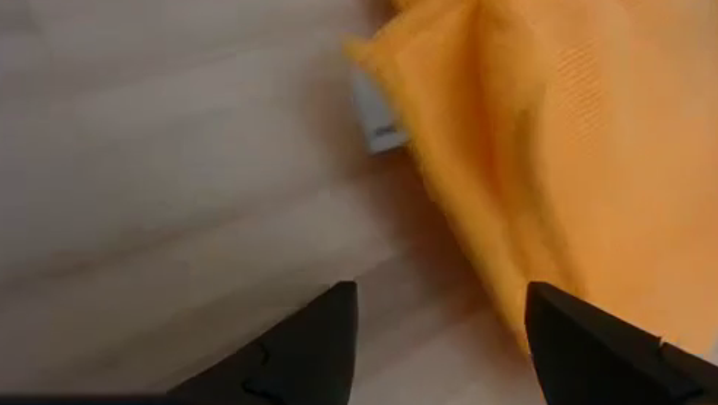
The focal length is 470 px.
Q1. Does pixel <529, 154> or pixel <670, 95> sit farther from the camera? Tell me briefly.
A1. Pixel <670, 95>, by depth.

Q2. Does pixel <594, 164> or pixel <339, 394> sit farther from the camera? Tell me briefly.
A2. Pixel <594, 164>, by depth.

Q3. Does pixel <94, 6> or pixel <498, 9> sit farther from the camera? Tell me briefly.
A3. Pixel <498, 9>, by depth.

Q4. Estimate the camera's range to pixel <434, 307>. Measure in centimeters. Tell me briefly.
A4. 12.7 centimeters.

